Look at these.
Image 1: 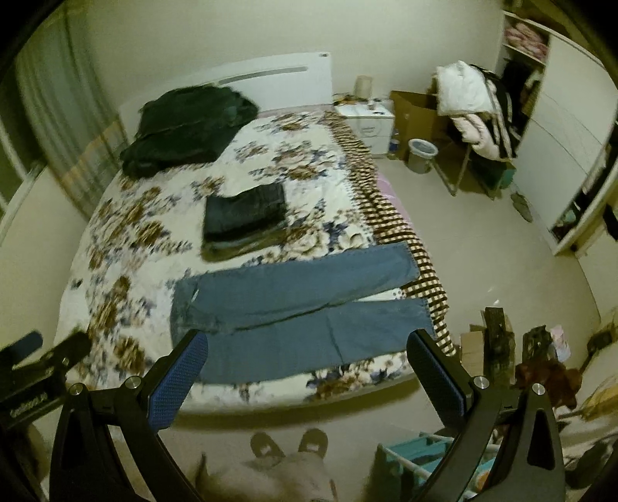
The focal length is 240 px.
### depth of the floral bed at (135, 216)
0.97 m

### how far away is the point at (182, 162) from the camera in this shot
1.17 m

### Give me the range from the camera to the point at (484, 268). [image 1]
1.31 m

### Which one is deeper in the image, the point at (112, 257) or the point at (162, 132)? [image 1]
the point at (162, 132)

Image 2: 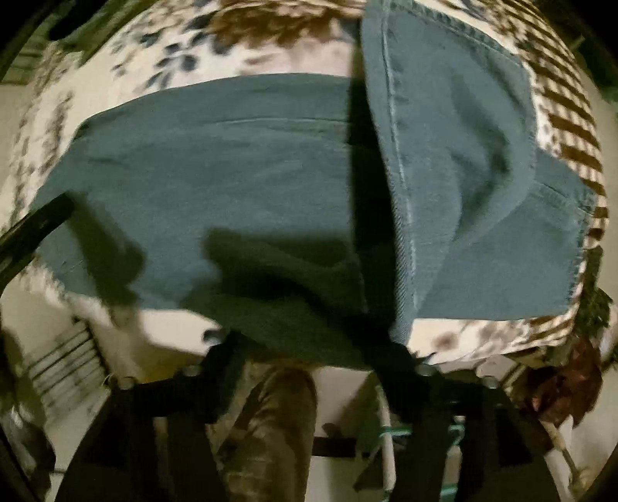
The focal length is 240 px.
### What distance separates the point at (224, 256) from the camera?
0.15 m

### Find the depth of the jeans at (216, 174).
0.13 m

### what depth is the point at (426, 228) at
0.12 m

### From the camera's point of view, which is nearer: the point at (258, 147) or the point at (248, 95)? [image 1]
the point at (258, 147)

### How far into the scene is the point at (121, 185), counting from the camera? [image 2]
0.14 m

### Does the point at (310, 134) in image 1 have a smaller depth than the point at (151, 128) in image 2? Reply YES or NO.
NO

